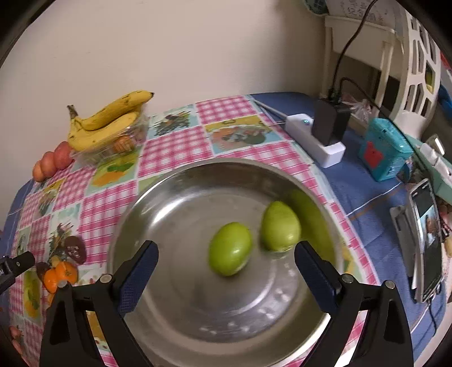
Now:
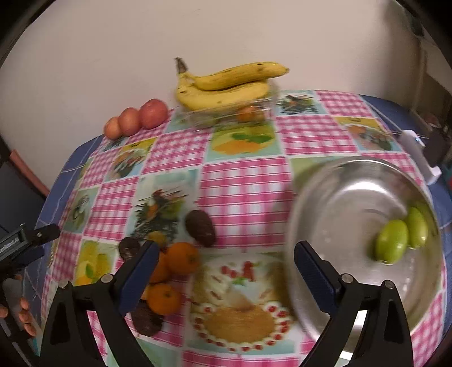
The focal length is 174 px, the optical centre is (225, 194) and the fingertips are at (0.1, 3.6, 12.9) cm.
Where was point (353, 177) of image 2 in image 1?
[193, 185]
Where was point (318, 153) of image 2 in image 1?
[165, 170]
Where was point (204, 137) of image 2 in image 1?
[91, 173]
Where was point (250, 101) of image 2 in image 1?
[116, 134]
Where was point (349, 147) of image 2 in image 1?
[202, 154]
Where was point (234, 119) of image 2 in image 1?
[110, 152]
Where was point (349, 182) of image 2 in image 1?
[187, 191]
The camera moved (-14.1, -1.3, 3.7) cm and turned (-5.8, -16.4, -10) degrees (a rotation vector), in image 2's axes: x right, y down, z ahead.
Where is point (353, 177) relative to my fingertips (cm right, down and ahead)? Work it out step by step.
Same point in image 1: (193, 185)
Lens distortion: too large to triangulate
Depth ≈ 17.8 cm
Right of the camera ≈ 16.5 cm
Down from the camera ≈ -2.1 cm
Offset = (right, down, depth) − fingertips = (16.5, -2.1, 17.8) − (0.1, 3.6, 12.9) = (16.4, -5.7, 4.9) cm
Is that point where the fingertips would close? no
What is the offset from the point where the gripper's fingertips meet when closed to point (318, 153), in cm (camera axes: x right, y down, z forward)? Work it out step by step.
Same point in image 1: (165, 170)
Lens distortion: too large to triangulate
Depth ≈ 22.1 cm
Right of the camera ≈ 13.5 cm
Down from the camera ≈ -5.8 cm
Offset = (right, down, depth) − fingertips = (13.5, -5.8, 22.1) − (0.1, 3.6, 12.9) = (13.4, -9.4, 9.2) cm
Is that point where the fingertips would close? no
